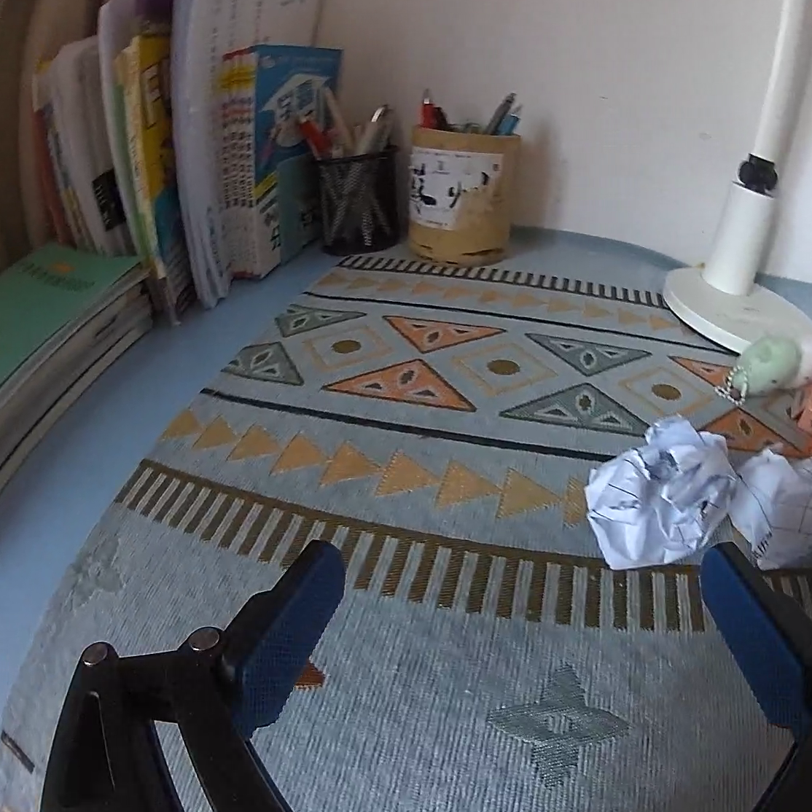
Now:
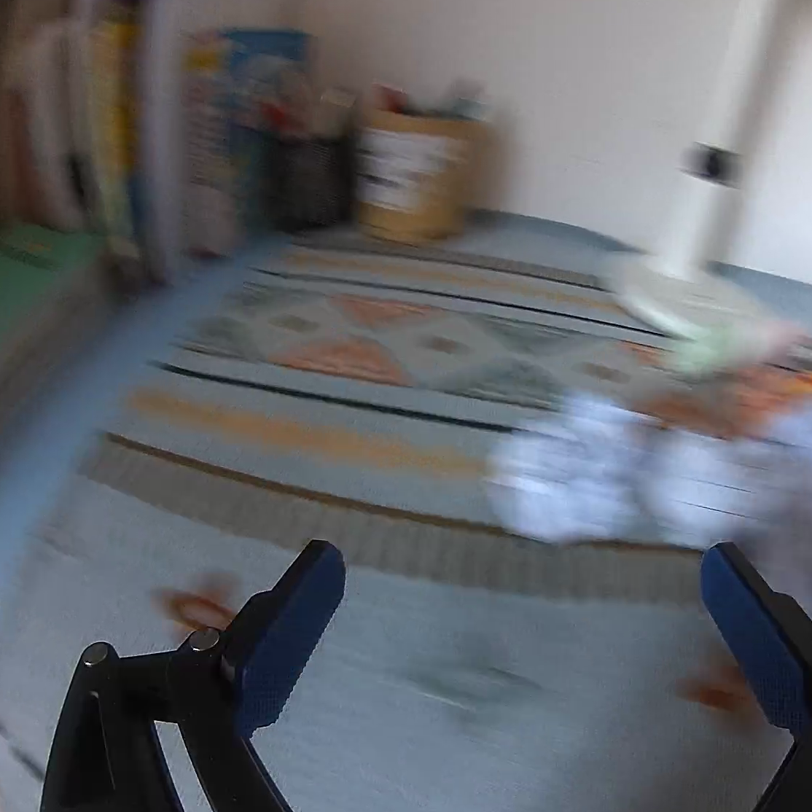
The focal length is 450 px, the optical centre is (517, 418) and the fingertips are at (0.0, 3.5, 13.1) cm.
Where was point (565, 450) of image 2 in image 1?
[635, 474]
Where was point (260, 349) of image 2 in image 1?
[310, 374]
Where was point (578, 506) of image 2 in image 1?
[649, 530]
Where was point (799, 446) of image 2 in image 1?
out of view
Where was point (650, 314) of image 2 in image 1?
[702, 329]
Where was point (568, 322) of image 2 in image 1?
[624, 340]
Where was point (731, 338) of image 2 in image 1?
[782, 351]
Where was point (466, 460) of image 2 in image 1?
[532, 486]
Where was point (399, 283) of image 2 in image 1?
[451, 304]
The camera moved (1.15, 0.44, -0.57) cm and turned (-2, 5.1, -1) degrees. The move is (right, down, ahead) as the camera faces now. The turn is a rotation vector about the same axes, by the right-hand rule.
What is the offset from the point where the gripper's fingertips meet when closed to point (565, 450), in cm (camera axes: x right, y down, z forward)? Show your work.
Same point in image 1: (635, 474)
Lens distortion: too large to triangulate
Depth by eye ≈ 16.3 cm
Right of the camera = (x - centre x) * depth / focal length = (565 - 517) * 16.3 / 450 = 1.7 cm
Down from the camera = (y - centre y) * depth / focal length = (450 - 418) * 16.3 / 450 = 1.2 cm
Offset = (right, down, depth) - fingertips = (1.7, 1.2, 16.3) - (0.0, 3.5, 13.1) = (1.7, -2.3, 3.2) cm
Between the fingers? no
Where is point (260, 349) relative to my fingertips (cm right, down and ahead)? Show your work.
Same point in image 1: (310, 374)
Lens distortion: too large to triangulate
Depth by eye ≈ 23.1 cm
Right of the camera ≈ -15.1 cm
Down from the camera ≈ -4.1 cm
Offset = (right, down, depth) - fingertips = (-15.1, -4.1, 23.1) - (0.0, 3.5, 13.1) = (-15.1, -7.6, 10.0) cm
Between the fingers? no
